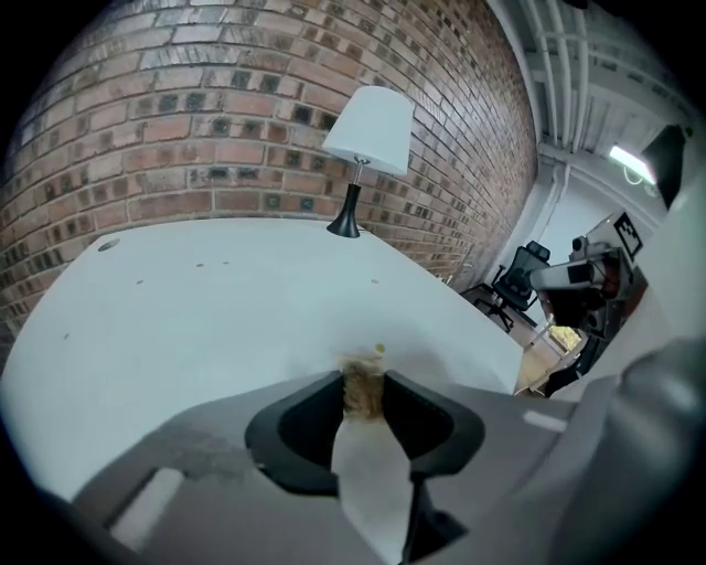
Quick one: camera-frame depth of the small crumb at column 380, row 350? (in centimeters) 16.5 centimeters
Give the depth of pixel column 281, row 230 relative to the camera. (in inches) 14.3 inches
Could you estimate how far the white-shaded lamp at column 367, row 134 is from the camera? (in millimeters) 262 millimeters
